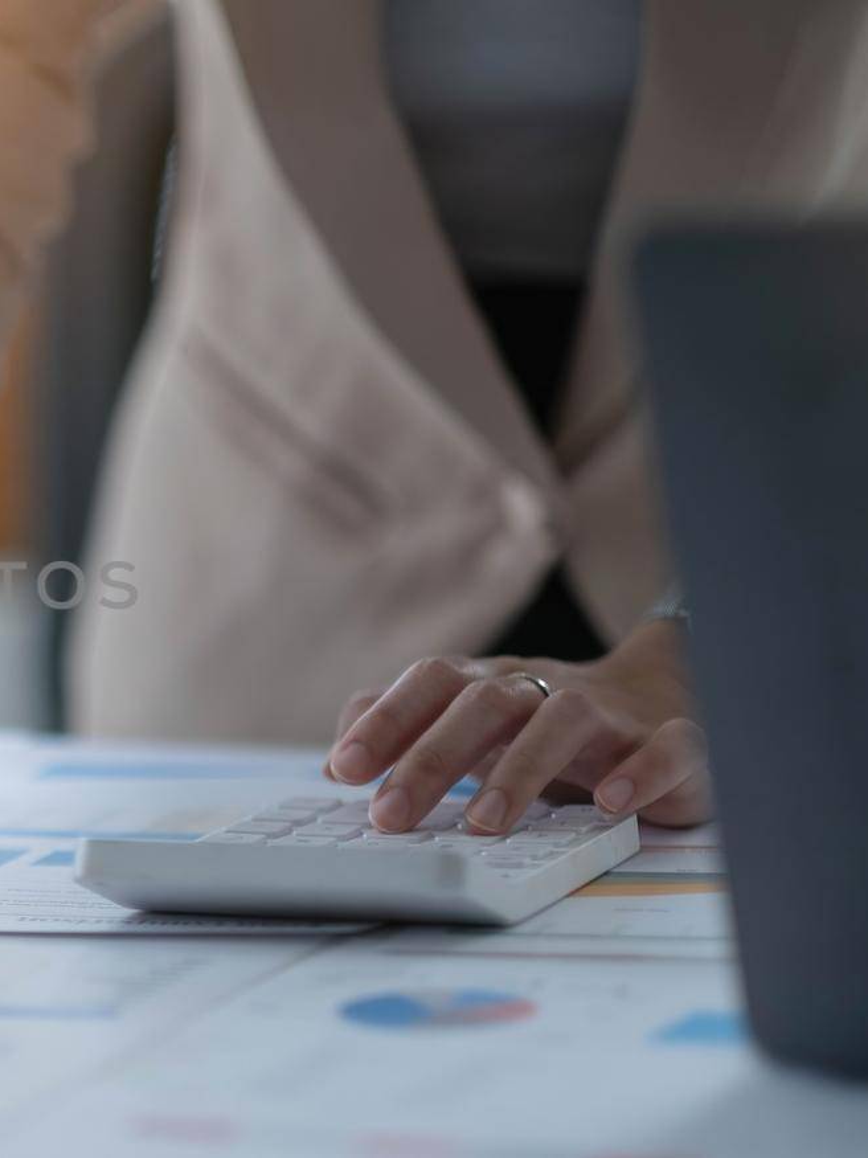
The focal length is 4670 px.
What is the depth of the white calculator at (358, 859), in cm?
141.8
